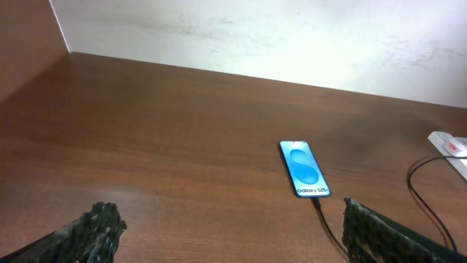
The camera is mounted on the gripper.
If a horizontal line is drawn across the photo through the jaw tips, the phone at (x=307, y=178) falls above it.
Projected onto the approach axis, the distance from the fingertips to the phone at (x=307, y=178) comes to 34.3cm.
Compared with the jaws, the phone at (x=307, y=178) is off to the right.
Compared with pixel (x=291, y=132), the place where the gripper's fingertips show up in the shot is lower.
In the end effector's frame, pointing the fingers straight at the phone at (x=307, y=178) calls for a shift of 15.7cm right and 24.2cm down.
